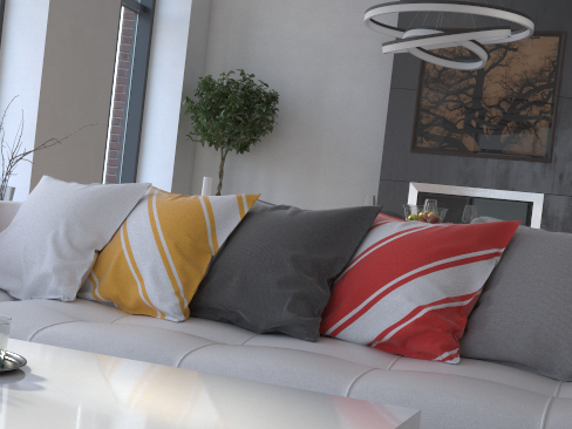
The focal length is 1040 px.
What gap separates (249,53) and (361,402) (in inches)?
297

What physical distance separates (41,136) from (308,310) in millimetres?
4249

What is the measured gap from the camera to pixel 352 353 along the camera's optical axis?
2818 millimetres

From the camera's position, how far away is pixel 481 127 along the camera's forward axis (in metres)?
8.27

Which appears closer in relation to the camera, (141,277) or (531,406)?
(531,406)

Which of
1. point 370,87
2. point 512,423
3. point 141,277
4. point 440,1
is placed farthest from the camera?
point 370,87

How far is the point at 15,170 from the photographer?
6.73 meters

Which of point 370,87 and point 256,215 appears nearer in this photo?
point 256,215

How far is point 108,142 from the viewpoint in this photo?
8.69m

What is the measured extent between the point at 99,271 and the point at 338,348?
0.85 m

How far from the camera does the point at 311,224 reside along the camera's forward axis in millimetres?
3095

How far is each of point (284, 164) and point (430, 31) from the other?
299 centimetres

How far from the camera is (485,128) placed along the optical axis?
325 inches

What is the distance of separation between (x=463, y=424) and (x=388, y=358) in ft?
2.00

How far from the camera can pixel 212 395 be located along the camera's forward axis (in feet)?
5.77

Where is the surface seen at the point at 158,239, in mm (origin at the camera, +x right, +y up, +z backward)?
(-387, -77, -3143)

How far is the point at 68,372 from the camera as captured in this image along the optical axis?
1.81m

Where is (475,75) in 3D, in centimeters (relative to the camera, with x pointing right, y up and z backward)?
(145, 107, -830)

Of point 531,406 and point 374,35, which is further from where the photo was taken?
point 374,35

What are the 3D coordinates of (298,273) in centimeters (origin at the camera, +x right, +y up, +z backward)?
(3, -17, -299)

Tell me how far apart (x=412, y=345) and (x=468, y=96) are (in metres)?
5.69

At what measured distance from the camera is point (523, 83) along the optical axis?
8187 millimetres

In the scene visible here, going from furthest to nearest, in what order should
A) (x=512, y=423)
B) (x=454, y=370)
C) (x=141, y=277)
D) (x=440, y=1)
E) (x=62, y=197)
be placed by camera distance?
(x=440, y=1) > (x=62, y=197) > (x=141, y=277) > (x=454, y=370) > (x=512, y=423)
